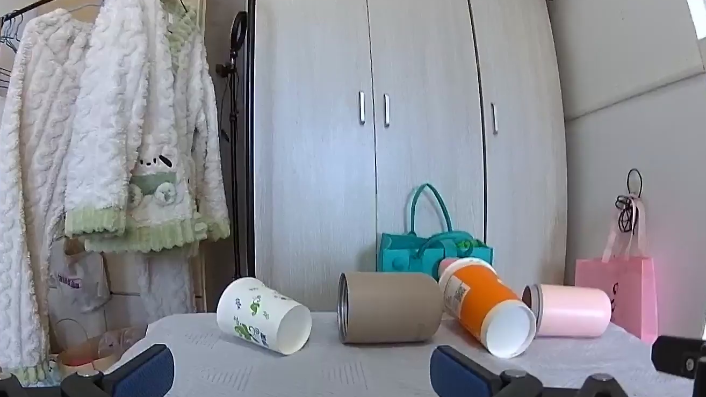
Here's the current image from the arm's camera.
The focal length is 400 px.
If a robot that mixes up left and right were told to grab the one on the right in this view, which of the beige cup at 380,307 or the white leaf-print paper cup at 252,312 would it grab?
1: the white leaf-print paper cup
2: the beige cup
1
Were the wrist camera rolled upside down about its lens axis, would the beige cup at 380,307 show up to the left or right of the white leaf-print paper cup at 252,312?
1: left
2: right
1
